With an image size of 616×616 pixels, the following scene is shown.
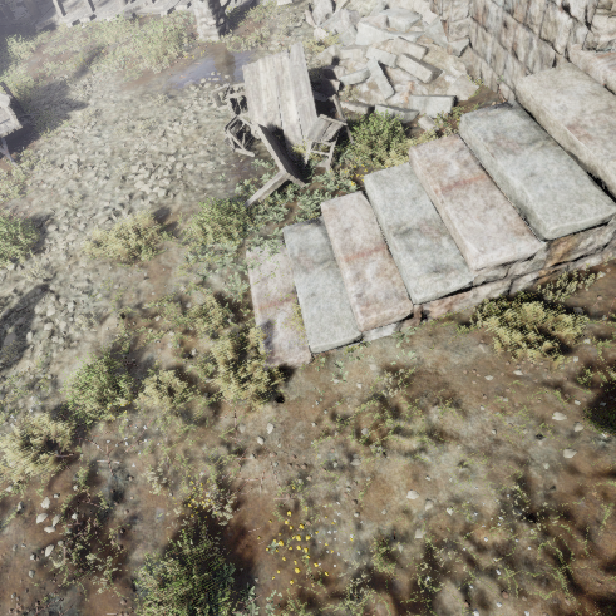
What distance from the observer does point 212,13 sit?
11817mm

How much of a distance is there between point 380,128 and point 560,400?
221 inches

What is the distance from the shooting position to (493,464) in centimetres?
449

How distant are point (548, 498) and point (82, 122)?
13.2 metres

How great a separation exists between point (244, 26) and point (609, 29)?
35.4ft

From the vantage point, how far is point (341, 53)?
967 cm

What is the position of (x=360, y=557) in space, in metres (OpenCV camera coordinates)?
(0.59, 2.84, 4.52)

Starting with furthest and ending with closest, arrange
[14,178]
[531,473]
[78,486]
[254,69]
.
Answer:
[14,178]
[254,69]
[78,486]
[531,473]

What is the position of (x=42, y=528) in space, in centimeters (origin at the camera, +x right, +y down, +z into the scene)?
(-351, 291, 508)

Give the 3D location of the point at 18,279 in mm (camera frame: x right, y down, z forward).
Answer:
(-5803, -570, 7814)

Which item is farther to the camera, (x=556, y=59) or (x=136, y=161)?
(x=136, y=161)

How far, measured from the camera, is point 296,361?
574 centimetres

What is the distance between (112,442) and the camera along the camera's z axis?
5.65 metres

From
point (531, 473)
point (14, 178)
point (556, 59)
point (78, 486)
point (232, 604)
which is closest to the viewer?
point (531, 473)

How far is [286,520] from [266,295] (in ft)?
10.6

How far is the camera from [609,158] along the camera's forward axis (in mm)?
4513

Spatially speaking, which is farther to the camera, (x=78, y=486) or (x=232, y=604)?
(x=78, y=486)

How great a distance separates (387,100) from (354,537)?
8175 millimetres

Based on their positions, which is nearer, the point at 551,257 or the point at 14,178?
the point at 551,257

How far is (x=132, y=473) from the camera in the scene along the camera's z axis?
551 cm

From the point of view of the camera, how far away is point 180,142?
946 cm

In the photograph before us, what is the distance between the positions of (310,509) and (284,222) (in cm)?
474

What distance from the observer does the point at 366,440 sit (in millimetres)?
5078
